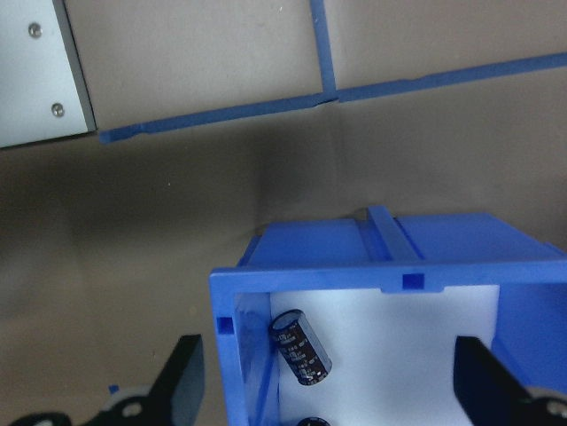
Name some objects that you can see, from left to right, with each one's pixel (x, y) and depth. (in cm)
silver metal plate: [43, 94]; 32.3 cm
black cylindrical capacitor: [291, 331]; 30.0 cm
blue tape: [304, 102]; 31.8 cm
blue tape: [322, 42]; 30.7 cm
blue plastic bin: [388, 298]; 31.9 cm
blue tape: [550, 61]; 29.7 cm

